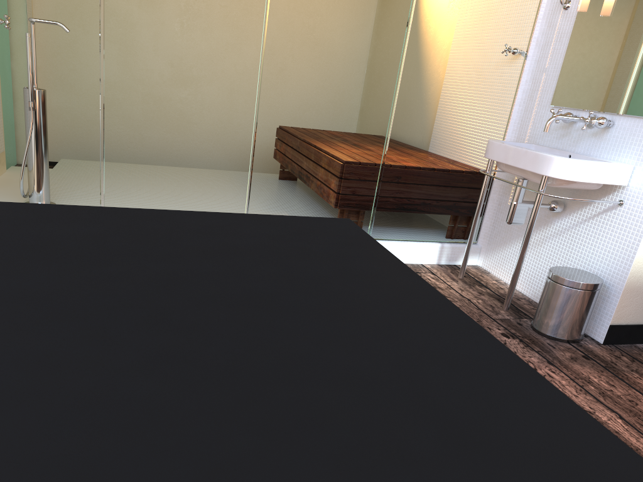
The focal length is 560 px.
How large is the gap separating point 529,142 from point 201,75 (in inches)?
66.4

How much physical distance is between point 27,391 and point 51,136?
8.14 ft

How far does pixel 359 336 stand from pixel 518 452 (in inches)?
5.2

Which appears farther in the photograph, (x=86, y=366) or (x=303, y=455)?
(x=86, y=366)

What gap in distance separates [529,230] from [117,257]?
220 centimetres

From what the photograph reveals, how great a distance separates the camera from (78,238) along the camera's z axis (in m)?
0.50

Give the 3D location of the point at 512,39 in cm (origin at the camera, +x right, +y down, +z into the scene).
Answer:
(98, -115, 287)

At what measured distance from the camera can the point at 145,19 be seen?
239 cm

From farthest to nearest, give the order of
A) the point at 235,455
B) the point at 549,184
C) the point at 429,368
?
the point at 549,184, the point at 429,368, the point at 235,455

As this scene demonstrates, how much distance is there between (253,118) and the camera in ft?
8.70

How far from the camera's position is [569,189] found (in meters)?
2.62

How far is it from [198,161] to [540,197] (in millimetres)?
1555

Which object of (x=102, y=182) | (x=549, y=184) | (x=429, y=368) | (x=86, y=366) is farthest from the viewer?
(x=102, y=182)

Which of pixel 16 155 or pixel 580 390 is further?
pixel 16 155

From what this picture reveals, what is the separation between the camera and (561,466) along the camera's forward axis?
0.89 ft

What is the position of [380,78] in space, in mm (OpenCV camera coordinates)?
(293, -913, 2752)

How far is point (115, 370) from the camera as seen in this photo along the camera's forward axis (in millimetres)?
303

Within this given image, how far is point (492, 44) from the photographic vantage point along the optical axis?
285 cm

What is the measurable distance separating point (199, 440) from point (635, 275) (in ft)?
8.01

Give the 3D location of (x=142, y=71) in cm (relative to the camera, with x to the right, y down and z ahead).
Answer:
(-79, -85, 245)

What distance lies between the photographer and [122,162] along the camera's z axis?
2.56m

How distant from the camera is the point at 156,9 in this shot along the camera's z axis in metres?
2.39

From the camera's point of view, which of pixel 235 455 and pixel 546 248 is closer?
pixel 235 455
